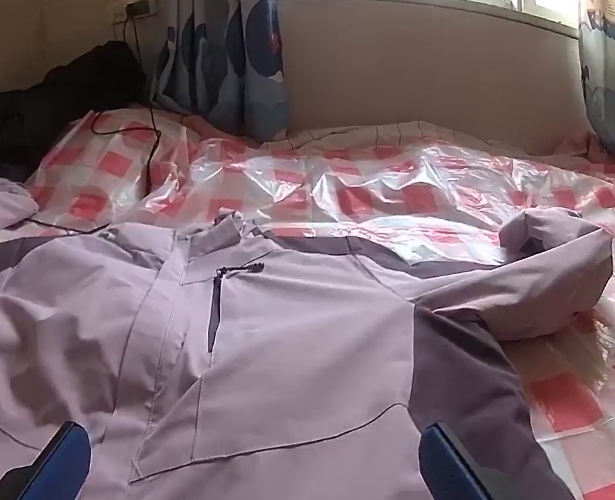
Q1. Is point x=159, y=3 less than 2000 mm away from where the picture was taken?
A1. yes

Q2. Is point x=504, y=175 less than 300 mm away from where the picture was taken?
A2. no

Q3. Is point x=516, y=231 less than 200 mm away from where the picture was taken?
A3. no

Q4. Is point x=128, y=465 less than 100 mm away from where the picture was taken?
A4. no

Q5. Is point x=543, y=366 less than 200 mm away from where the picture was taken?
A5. no

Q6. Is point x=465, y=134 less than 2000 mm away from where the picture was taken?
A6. yes

